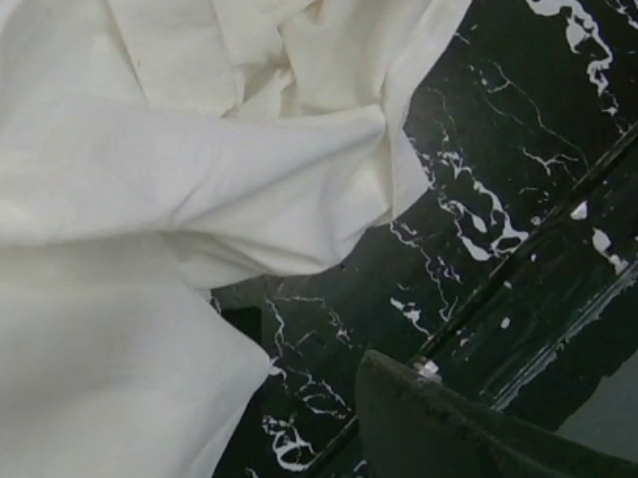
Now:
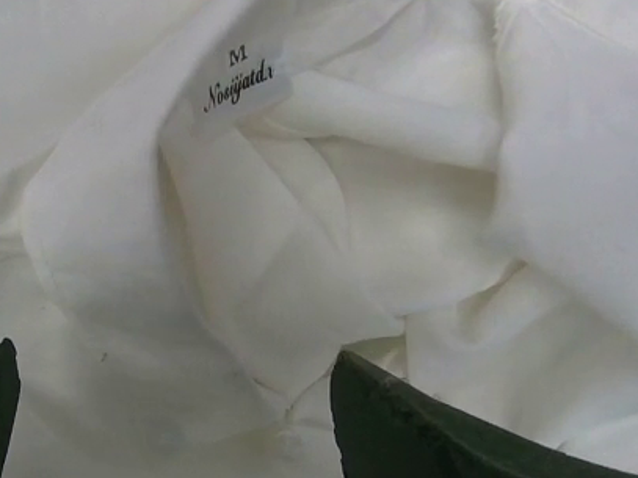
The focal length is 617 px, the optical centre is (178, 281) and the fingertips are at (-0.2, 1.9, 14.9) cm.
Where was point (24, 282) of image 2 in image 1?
[84, 20]
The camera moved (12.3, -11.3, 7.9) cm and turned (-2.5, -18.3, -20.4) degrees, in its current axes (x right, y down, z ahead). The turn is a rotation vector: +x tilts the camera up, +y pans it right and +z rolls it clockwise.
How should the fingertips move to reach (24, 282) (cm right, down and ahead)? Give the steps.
In image 1: (84, 20)
Lens distortion: small
Without the rotation = (84, 20) rotated by (2.5, 18.3, 20.4) degrees = (386, -1)
Disparity in x = 386 - 24 = 362 px
Pixels from centre = 386 - 178 = 208 px
Depth = (focal length * move right - pixels from centre * move ahead) / disparity = (617 * 12.3 - 208 * 7.9) / 362 = (7589.1 - 1643.2) / 362 = 5945.9 / 362 = 16.4 cm
Right of the camera = (x - centre x) * depth / focal length = (24 - 178) * 16.4 / 617 = -4.1 cm
Down from the camera = (y - centre y) * depth / focal length = (282 - 281) * 16.4 / 617 = 0.0 cm
From the fingertips = (right, down, depth) - fingertips = (-4.1, 0.0, 16.4) - (-0.2, 1.9, 14.9) = (-3.9, -1.9, 1.5) cm
Would closing now pinch that exact spot? no
